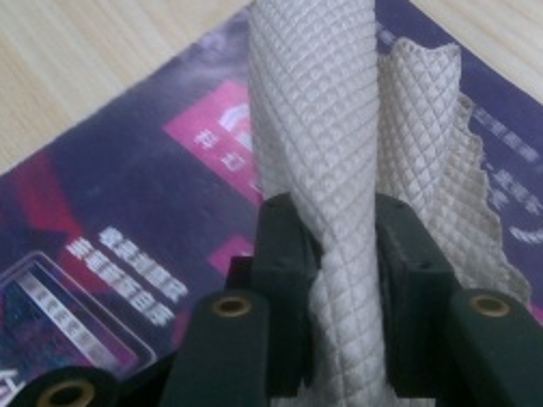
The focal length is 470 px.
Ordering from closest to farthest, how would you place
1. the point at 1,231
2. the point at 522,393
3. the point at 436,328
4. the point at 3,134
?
the point at 522,393, the point at 436,328, the point at 1,231, the point at 3,134

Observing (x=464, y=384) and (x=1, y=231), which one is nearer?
(x=464, y=384)

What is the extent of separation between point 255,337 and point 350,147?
1.53 inches

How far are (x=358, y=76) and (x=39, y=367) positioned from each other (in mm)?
94

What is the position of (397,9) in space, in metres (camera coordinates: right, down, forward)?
(0.039, -0.060, 0.143)

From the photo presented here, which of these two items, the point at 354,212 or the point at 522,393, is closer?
the point at 522,393

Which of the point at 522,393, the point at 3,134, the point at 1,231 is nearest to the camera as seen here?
the point at 522,393

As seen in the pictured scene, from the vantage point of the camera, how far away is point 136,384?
6.4cm

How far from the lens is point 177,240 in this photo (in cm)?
11.8

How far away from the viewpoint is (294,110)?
86 millimetres

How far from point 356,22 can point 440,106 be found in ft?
0.084

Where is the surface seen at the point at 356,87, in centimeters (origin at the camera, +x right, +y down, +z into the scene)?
(1.6, -2.2, 8.8)

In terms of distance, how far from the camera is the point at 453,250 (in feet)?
0.320

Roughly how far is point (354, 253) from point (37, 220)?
85mm

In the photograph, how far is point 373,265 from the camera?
0.259 ft

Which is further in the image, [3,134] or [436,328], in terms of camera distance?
[3,134]

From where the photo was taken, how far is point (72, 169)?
126mm

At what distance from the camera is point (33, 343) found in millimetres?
109

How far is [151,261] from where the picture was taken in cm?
11.6

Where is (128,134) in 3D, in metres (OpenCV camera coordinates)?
(-0.039, -0.019, 0.129)

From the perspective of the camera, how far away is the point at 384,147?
101mm

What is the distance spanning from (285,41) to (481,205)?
0.054 m

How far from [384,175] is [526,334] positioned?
47 mm
